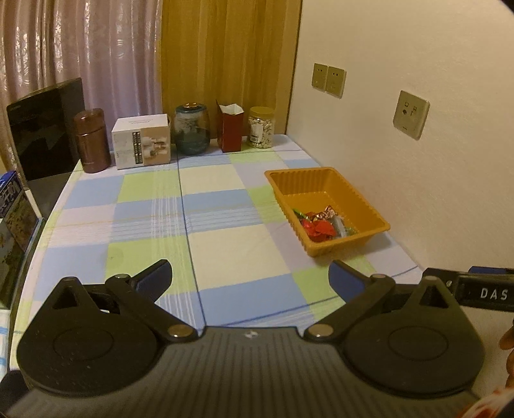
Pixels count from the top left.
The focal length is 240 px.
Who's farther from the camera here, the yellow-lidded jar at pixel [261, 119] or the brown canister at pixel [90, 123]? yellow-lidded jar
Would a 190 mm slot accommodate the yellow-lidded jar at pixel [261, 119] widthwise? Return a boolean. True
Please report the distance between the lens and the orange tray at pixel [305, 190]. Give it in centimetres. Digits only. 65.9
